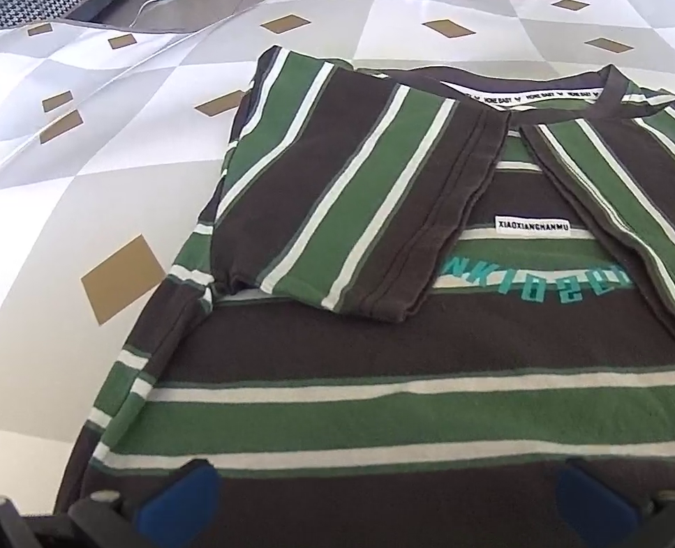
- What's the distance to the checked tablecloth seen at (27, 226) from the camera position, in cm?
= 30.9
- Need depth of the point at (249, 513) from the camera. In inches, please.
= 6.5
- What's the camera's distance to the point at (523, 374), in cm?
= 18.8
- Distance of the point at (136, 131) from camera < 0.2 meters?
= no
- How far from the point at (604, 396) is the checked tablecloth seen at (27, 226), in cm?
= 35.0
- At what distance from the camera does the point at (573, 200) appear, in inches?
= 9.9
